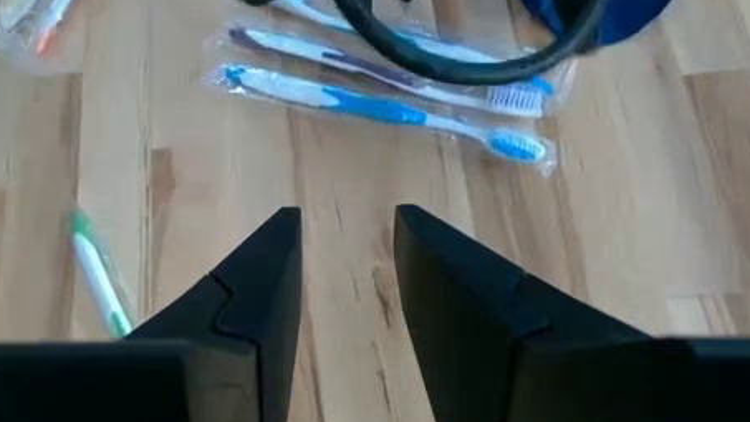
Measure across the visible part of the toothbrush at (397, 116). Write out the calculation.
Real size ≈ 19.3 cm
Opposite edges: (224, 73), (553, 155)
Size in pixels = sqrt((553 - 224)^2 + (155 - 73)^2) = 339 px
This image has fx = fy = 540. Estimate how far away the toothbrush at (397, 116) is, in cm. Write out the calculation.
Distance from the camera = focal length * real size / size in pixels = 540 * 19.3 / 339 = 30.7 cm
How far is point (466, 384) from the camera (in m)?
0.071
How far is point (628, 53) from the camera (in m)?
0.309
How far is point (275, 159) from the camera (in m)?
0.306
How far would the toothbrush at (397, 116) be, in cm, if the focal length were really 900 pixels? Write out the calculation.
Distance from the camera = focal length * real size / size in pixels = 900 * 19.3 / 339 = 51.2 cm
